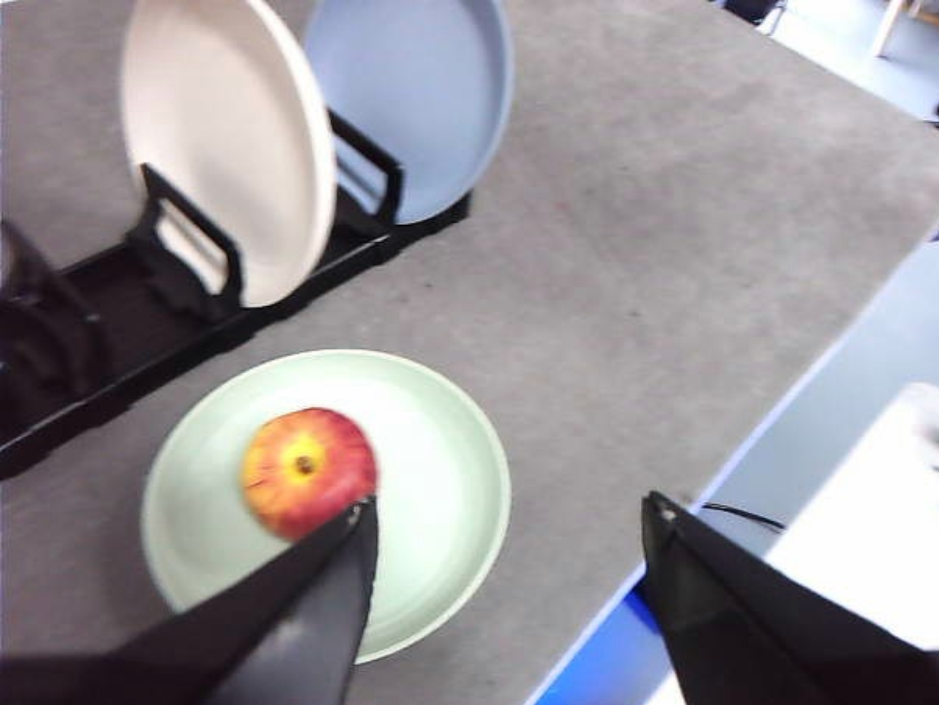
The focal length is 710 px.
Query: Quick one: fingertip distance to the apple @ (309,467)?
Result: Close to 0.290 metres.
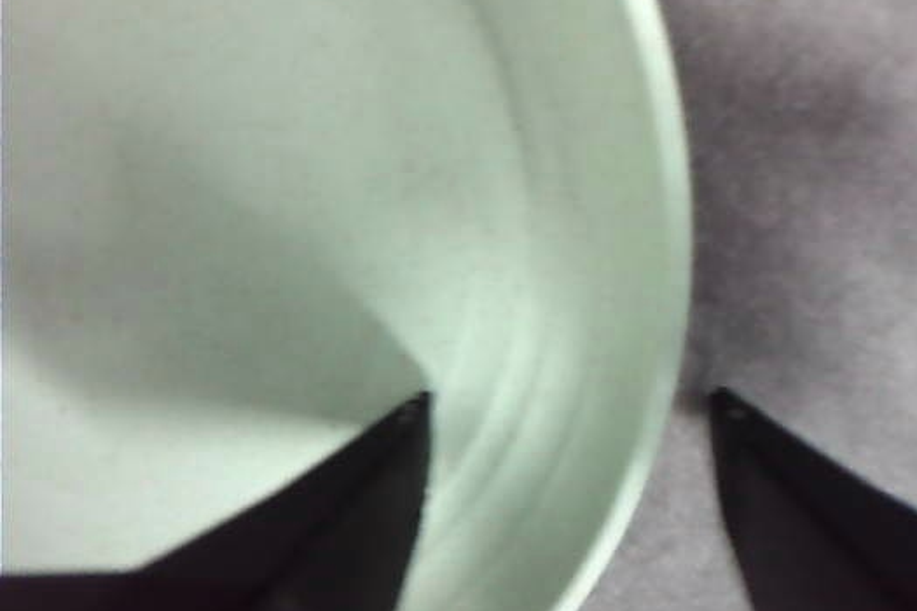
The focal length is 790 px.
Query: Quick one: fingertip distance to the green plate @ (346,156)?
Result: Close to 0.056 metres.
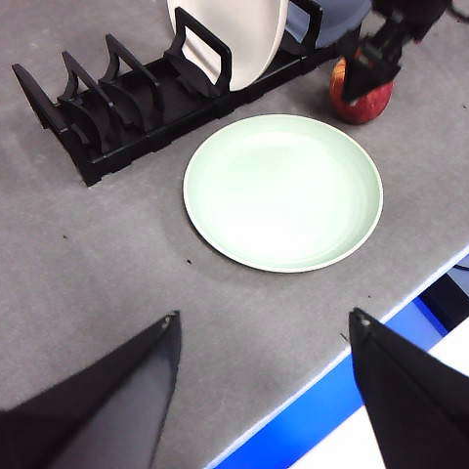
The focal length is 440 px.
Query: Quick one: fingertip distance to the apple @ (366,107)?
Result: Close to 0.422 metres.
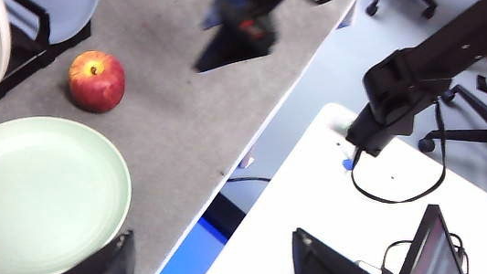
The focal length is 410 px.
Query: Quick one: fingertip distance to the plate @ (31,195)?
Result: Close to 0.403 metres.
